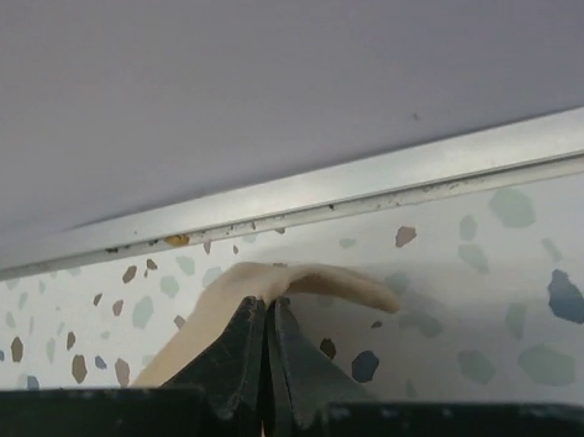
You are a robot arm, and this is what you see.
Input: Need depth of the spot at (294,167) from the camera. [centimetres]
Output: 28.0 cm
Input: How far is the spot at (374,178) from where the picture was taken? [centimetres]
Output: 26.2 cm
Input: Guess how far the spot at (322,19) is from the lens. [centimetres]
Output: 16.3 cm
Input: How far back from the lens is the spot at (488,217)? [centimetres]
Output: 21.4 cm
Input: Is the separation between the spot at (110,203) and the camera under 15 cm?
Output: no
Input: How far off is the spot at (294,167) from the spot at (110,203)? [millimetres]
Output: 133 mm
